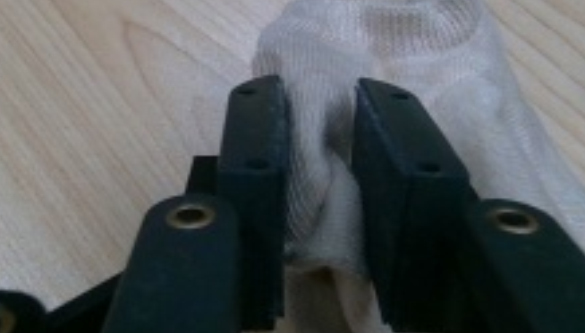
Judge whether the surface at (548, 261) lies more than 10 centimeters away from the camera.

no

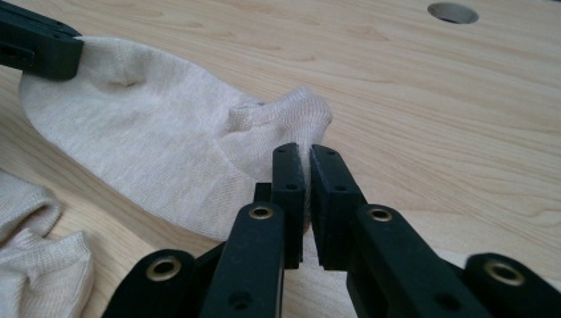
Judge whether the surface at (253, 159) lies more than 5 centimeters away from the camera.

yes

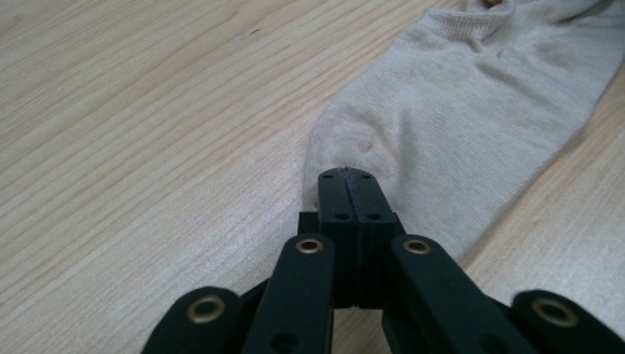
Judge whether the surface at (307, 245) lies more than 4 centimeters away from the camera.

yes

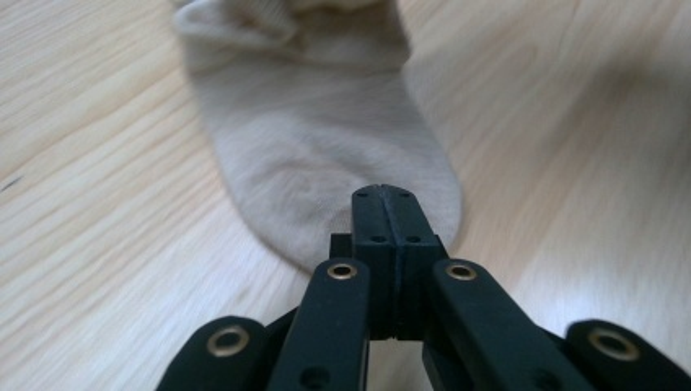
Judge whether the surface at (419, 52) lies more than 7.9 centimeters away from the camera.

yes

